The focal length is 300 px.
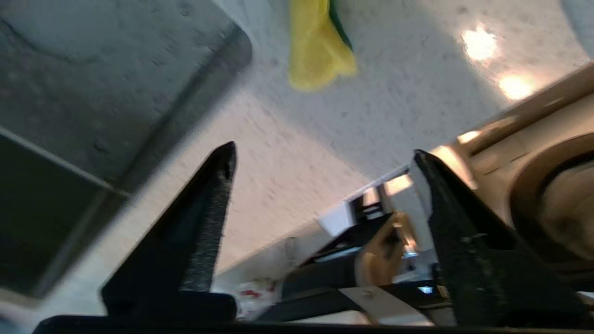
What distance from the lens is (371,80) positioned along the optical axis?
5.49 inches

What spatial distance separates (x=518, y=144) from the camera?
119.9 centimetres

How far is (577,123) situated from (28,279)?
152.3cm

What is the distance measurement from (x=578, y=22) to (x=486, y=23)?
3.5 centimetres

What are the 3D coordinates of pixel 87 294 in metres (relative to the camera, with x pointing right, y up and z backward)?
(-0.240, -0.143, -0.342)

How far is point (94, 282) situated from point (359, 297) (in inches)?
12.50

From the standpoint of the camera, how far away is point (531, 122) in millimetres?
1174

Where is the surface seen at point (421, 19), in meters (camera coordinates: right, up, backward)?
(0.050, 0.061, -0.121)

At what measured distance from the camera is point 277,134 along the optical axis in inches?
6.43

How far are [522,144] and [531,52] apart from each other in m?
1.327

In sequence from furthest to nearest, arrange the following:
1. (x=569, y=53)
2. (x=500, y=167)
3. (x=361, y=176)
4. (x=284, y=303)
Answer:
(x=500, y=167)
(x=284, y=303)
(x=361, y=176)
(x=569, y=53)

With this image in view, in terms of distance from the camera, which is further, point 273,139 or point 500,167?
point 500,167

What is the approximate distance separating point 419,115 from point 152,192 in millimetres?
177

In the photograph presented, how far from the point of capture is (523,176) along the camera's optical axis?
1068 mm

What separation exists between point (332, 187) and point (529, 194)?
46.73 inches

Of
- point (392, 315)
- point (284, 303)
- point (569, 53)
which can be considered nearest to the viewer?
point (569, 53)

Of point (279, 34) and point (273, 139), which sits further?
point (273, 139)

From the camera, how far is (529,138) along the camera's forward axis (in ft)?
3.843

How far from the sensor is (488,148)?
129.2 cm

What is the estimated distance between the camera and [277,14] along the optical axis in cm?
12.5

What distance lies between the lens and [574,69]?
0.129 meters

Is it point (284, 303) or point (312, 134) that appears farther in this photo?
point (284, 303)

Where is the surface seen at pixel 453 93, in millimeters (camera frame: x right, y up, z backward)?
(73, 35, -140)
